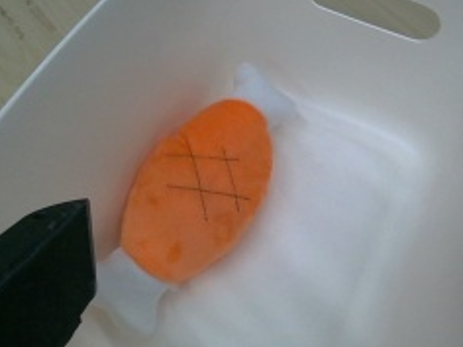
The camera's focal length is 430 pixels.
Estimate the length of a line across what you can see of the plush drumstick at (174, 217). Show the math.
Actual size: about 18.1 cm
Endpoints: (96, 298), (289, 100)
Size in the image = sqrt((289 - 96)^2 + (298 - 100)^2) = 277 px
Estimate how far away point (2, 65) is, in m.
0.357
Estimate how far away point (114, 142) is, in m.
0.229
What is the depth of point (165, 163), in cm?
25.3
